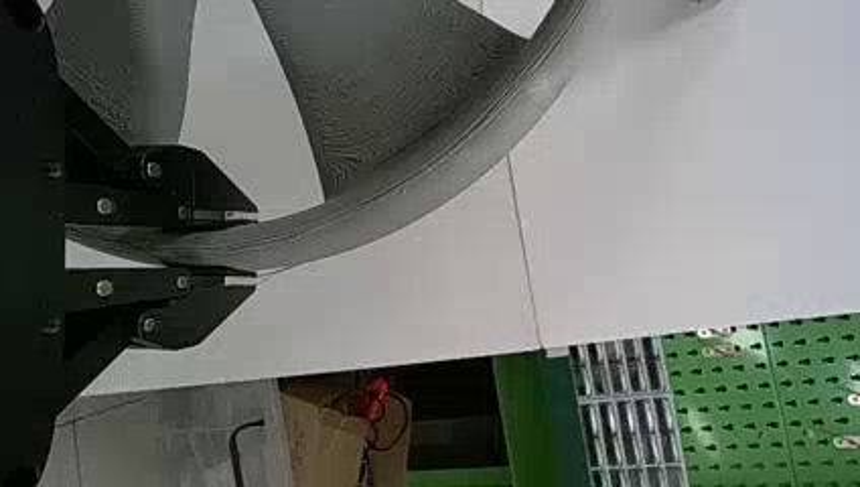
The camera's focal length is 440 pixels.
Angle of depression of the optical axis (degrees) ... 75
